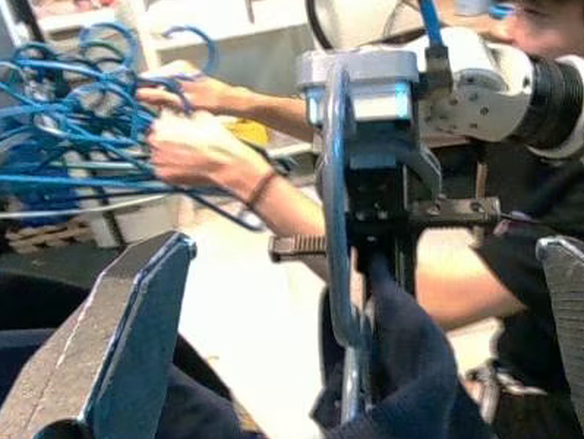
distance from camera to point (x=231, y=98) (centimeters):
81.6
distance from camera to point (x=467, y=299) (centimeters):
67.0
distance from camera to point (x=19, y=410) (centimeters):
7.1
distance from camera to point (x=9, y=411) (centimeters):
7.2
